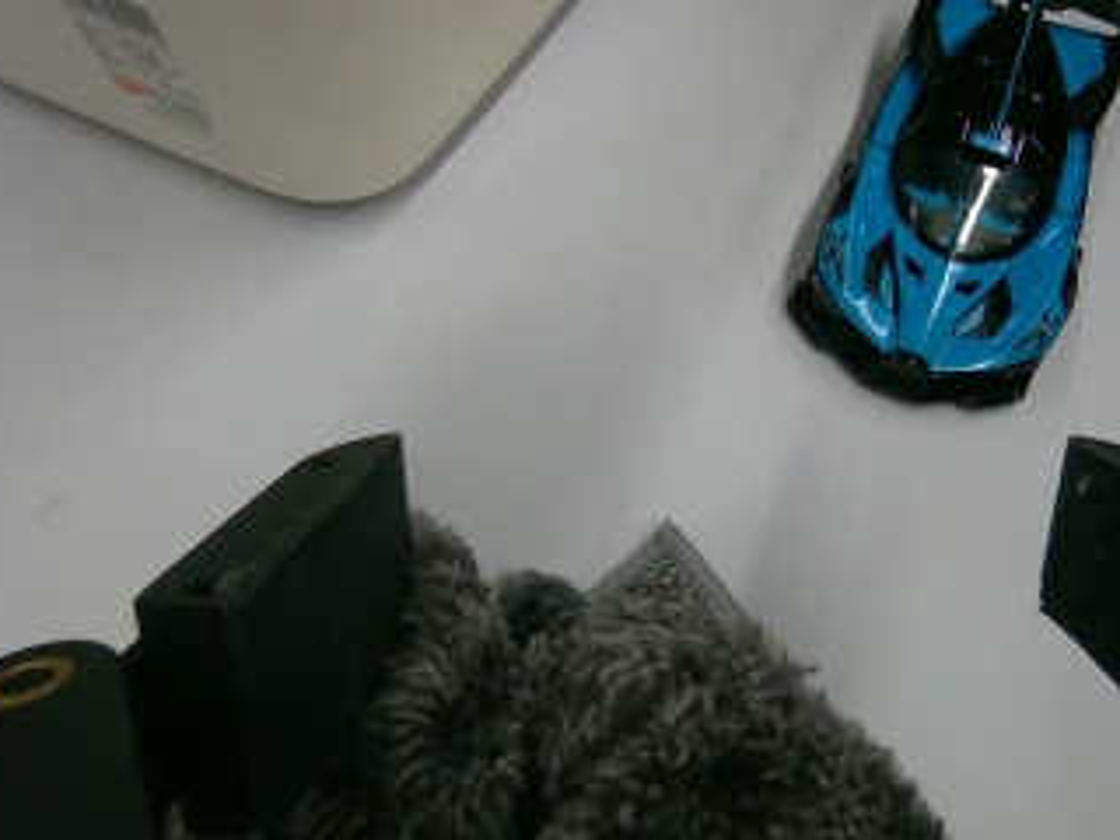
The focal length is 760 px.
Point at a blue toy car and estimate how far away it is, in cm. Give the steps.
Location: (932, 299)
Edges: (863, 139), (1079, 230)
Apparent span = sqrt((1079 - 863)^2 + (230 - 139)^2) = 234 px
Actual span: about 6.4 cm
Depth = focal length * actual span / apparent span = 760 * 6.4 / 234 = 20.8 cm
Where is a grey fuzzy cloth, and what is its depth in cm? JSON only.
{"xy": [596, 715], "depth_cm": 8.5}
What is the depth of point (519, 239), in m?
0.218
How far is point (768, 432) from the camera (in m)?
0.196
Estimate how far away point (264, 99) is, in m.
0.171
